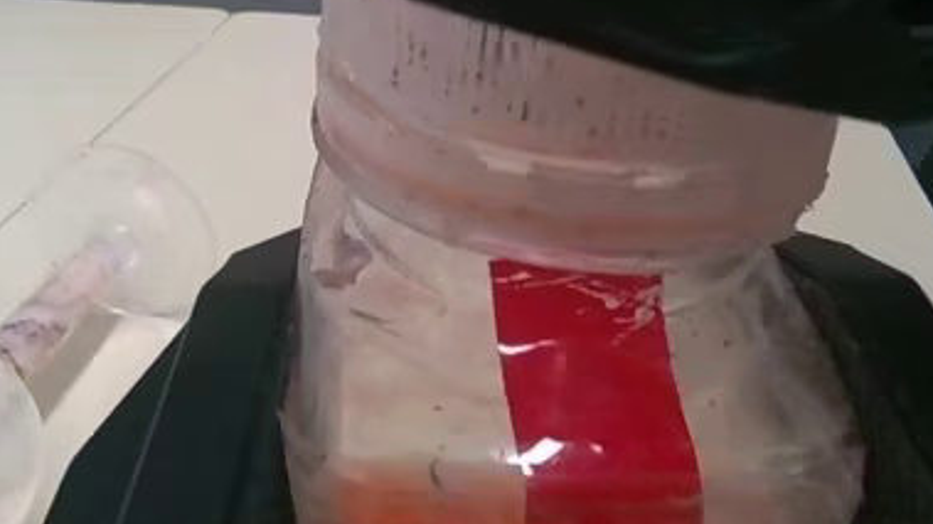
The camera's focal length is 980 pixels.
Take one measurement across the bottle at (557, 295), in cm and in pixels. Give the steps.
True size ~ 3.7 cm
Edges: (301, 295), (793, 295)
Apparent size = 793 - 301 = 492 px
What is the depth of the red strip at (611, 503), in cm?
6.3
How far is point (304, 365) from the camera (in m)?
0.067
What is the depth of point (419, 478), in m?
0.060
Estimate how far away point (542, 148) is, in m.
0.059
